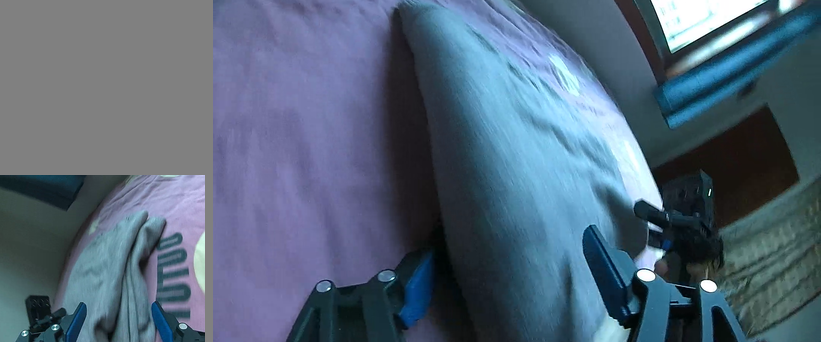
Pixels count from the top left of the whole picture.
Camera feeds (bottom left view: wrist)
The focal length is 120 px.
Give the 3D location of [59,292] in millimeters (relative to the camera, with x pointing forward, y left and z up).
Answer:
(829, 336, -252)

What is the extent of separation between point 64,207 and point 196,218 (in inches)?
32.98

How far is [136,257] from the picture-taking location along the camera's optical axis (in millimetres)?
141

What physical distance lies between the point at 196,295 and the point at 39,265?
122.6cm

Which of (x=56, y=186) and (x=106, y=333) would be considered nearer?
(x=106, y=333)

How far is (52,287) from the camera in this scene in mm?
1045

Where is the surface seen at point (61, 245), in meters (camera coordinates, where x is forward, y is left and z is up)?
(1.274, 0.468, 0.155)

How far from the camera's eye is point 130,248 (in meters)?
0.150

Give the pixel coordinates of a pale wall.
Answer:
[14,242]

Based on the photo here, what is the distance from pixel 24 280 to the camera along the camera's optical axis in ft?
2.996

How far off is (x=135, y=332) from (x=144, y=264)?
0.314ft

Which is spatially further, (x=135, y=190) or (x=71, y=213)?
(x=71, y=213)

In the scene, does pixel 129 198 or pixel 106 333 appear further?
pixel 129 198

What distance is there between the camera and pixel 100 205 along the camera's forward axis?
0.650 metres

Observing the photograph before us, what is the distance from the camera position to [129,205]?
30.5cm

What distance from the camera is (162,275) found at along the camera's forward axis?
12.4 cm

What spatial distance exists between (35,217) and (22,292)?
2.516 feet

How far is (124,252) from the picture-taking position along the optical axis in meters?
0.146
